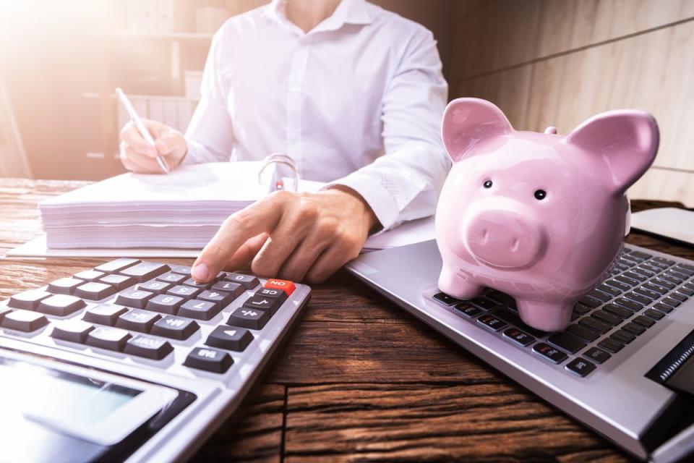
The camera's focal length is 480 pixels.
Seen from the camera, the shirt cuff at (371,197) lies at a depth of 53.8 cm.
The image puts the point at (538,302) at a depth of 32.6 cm.
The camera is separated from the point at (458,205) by 33.3 cm.
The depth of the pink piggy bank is 30.4 cm.
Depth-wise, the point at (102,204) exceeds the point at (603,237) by 19.4 cm.
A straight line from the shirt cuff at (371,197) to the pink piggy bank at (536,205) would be 25.3 cm long.
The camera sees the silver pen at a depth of 69.4 cm.
